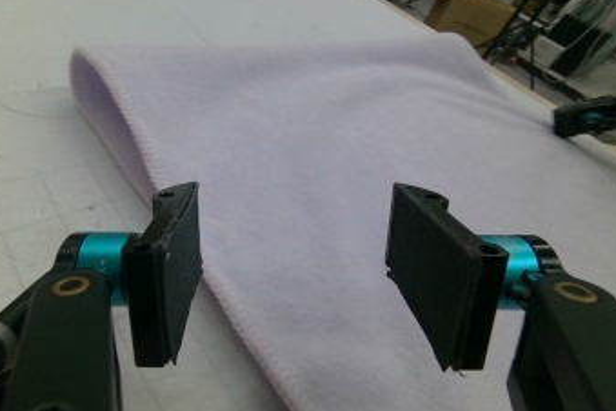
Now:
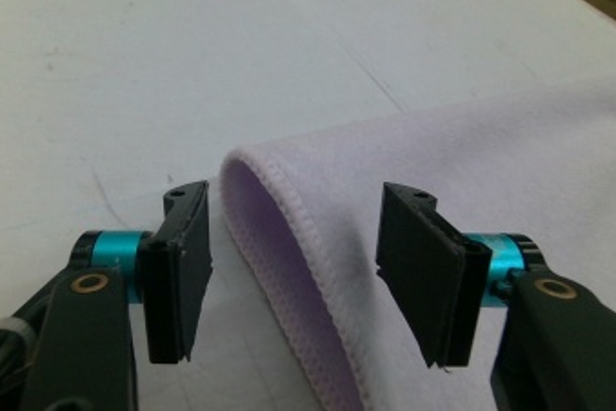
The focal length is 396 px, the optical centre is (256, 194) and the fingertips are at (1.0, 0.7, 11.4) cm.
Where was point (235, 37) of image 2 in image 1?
[97, 12]
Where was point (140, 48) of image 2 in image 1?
[19, 15]
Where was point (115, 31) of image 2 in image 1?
out of view
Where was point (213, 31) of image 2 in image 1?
[79, 8]
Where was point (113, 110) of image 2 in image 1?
out of view
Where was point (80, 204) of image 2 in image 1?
out of view
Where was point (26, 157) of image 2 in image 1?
out of view
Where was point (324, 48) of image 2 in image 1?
[169, 21]
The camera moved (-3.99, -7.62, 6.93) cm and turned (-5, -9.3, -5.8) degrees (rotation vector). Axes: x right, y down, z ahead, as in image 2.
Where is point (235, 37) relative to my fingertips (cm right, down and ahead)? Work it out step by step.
Match in image 1: (97, 12)
Lens distortion: small
Corrected for the turn = (97, 12) rotated by (5, 9.3, 5.8) degrees = (183, -34)
Parallax in y = -34 - 37 = -71 px
Pixels from centre = -34 - 194 = -228 px
Depth = (focal length * move down - pixels from centre * move ahead) / parallax = (396 * (-7.62) - (-228) * 6.93) / (-71) = (-3017.52 - (-1580.04)) / (-71) = -1437.48 / (-71) = 20.2 cm
Right of the camera = (x - centre x) * depth / focal length = (235 - 256) * 20.2 / 396 = -1.1 cm
Down from the camera = (y - centre y) * depth / focal length = (37 - 194) * 20.2 / 396 = -8.0 cm
From the fingertips = (right, down, depth) - fingertips = (-1.1, -8.0, 20.2) - (1.0, 0.7, 11.4) = (-2.1, -8.7, 8.8) cm
Is that point where the fingertips would close? no
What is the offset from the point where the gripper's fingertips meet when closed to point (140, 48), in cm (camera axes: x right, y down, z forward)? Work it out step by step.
Match in image 1: (19, 15)
Lens distortion: small
Corrected for the turn = (19, 15) rotated by (5, 9.3, 5.8) degrees = (111, -32)
Parallax in y = -32 - 48 = -80 px
Pixels from centre = -32 - 194 = -226 px
Depth = (focal length * move down - pixels from centre * move ahead) / parallax = (396 * (-7.62) - (-226) * 6.93) / (-80) = (-3017.52 - (-1566.18)) / (-80) = -1451.34 / (-80) = 18.1 cm
Right of the camera = (x - centre x) * depth / focal length = (140 - 256) * 18.1 / 396 = -5.3 cm
Down from the camera = (y - centre y) * depth / focal length = (48 - 194) * 18.1 / 396 = -6.7 cm
From the fingertips = (right, down, depth) - fingertips = (-5.3, -6.7, 18.1) - (1.0, 0.7, 11.4) = (-6.3, -7.4, 6.7) cm
Is that point where the fingertips would close? no
